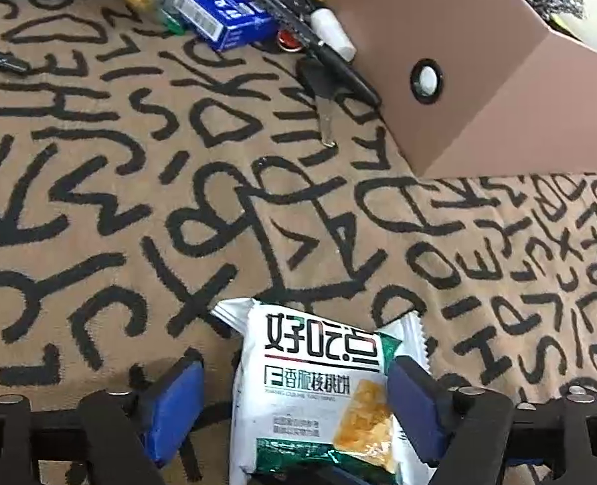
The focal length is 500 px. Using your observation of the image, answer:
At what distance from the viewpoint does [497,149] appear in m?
0.280

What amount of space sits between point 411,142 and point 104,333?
0.199 meters

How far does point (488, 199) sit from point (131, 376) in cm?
23.5

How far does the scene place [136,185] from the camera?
197mm

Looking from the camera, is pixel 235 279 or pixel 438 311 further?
pixel 438 311

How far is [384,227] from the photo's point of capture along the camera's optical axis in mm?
241

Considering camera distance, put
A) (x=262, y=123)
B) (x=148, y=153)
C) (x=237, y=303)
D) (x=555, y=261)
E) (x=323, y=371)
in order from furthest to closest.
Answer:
(x=555, y=261), (x=262, y=123), (x=148, y=153), (x=237, y=303), (x=323, y=371)

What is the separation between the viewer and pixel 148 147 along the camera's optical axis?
212mm

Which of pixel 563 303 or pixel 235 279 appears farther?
pixel 563 303

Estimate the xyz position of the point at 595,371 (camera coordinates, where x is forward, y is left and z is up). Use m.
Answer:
(0.246, -0.171, -0.074)

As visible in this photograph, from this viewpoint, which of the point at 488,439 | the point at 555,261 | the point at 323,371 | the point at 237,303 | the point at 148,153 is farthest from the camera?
the point at 555,261

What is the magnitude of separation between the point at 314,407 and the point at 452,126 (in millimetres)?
174

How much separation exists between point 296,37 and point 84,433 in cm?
25.9

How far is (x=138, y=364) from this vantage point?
0.515 ft

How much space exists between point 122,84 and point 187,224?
8.7cm

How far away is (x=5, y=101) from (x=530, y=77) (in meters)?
0.247

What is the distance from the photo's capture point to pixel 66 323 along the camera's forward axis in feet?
0.507

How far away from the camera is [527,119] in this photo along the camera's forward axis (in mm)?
255

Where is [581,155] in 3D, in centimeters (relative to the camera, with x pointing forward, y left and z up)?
(33.8, -21.7, 6.7)

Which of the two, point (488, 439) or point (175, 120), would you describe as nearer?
point (488, 439)

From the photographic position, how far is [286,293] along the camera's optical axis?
19.5cm

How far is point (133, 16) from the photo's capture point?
0.859ft

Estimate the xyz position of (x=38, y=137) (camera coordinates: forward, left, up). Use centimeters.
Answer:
(19.0, 11.0, 4.5)
